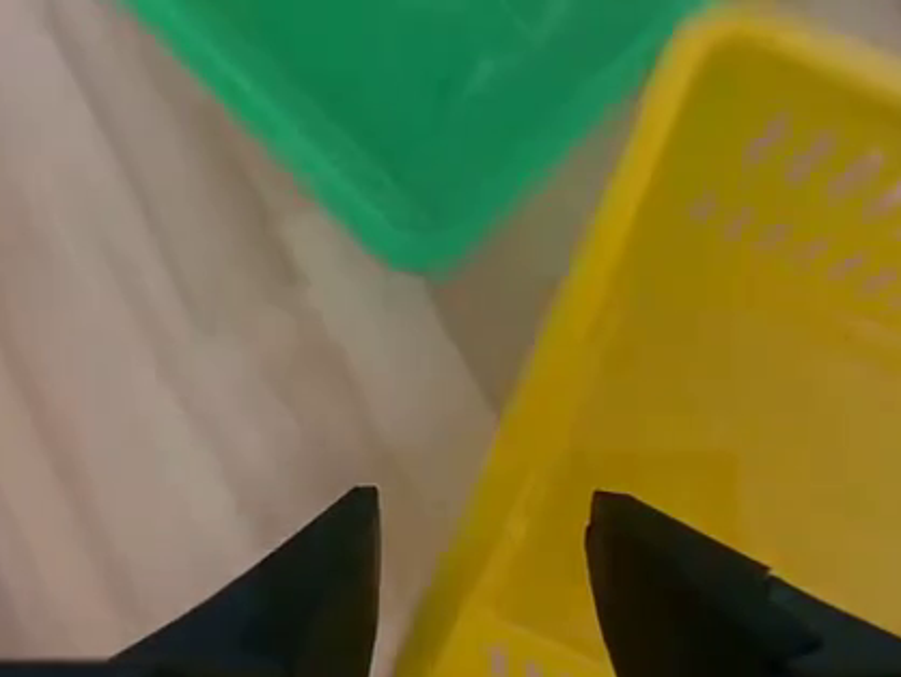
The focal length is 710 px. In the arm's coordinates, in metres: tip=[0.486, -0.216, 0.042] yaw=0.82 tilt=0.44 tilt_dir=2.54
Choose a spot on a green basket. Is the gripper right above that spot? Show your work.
Green basket: at (412, 108)
Going straight down, the gripper lands at: (490, 496)
Offset right in the image ~ -0.016 m
Offset up in the image ~ 0.081 m
Image right, in the arm's axes = (cos(yaw), sin(yaw)) = (cos(0.82), sin(0.82)) = (0.682, 0.731)
Image up, in the arm's axes = (-sin(yaw), cos(yaw)) = (-0.731, 0.682)
Move = offset right * image right + offset up * image up = -0.016 * (0.682, 0.731) + 0.081 * (-0.731, 0.682) = (-0.070, 0.044) m
New position = tip + move = (0.486, -0.216) + (-0.070, 0.044) = (0.416, -0.172) m
Distance to move = sqrt((-0.070)**2 + 0.044**2) = 0.083 m
Lined up (within 0.02 m)? 0.083 >= 0.02, so no
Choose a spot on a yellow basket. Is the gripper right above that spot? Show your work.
Yellow basket: at (777, 389)
Going straight down, the gripper lands at: (490, 496)
Offset right in the image ~ 0.054 m
Offset up in the image ~ 0.021 m
Image right, in the arm's axes = (cos(yaw), sin(yaw)) = (cos(0.82), sin(0.82)) = (0.682, 0.731)
Image up, in the arm's axes = (-sin(yaw), cos(yaw)) = (-0.731, 0.682)
Move = offset right * image right + offset up * image up = 0.054 * (0.682, 0.731) + 0.021 * (-0.731, 0.682) = (0.021, 0.054) m
New position = tip + move = (0.486, -0.216) + (0.021, 0.054) = (0.507, -0.162) m
Distance to move = sqrt(0.021**2 + 0.054**2) = 0.058 m
Lined up (within 0.02 m)? 0.058 >= 0.02, so no
